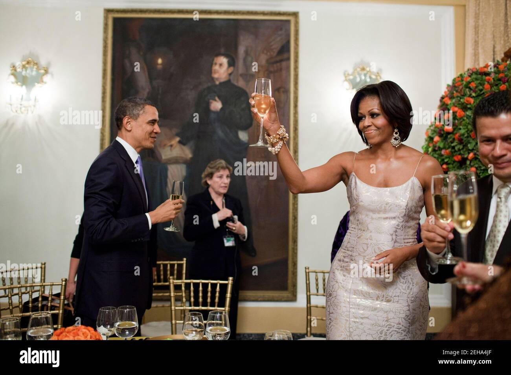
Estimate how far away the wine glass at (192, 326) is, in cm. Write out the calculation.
Edges: (193, 311), (193, 340)
True span ≈ 11.4 cm
Span in the image = 340 - 311 = 29 px
Focal length ≈ 440 px
Distance from the camera = focal length * true span / span in the image = 440 * 11.4 / 29 = 173.0 cm
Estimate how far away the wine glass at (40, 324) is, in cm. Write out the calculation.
Edges: (26, 330), (54, 330)
True span ≈ 10.2 cm
Span in the image = 54 - 26 = 28 px
Distance from the camera = focal length * true span / span in the image = 440 * 10.2 / 28 = 160.3 cm
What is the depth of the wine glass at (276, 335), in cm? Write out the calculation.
Edges: (265, 334), (292, 335)
True span ≈ 10.2 cm
Span in the image = sqrt((292 - 265)^2 + (335 - 334)^2) = 27 px
Distance from the camera = focal length * true span / span in the image = 440 * 10.2 / 27 = 166.2 cm
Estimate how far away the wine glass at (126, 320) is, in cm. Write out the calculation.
Edges: (125, 305), (125, 339)
True span ≈ 13.5 cm
Span in the image = 339 - 305 = 34 px
Distance from the camera = focal length * true span / span in the image = 440 * 13.5 / 34 = 174.7 cm
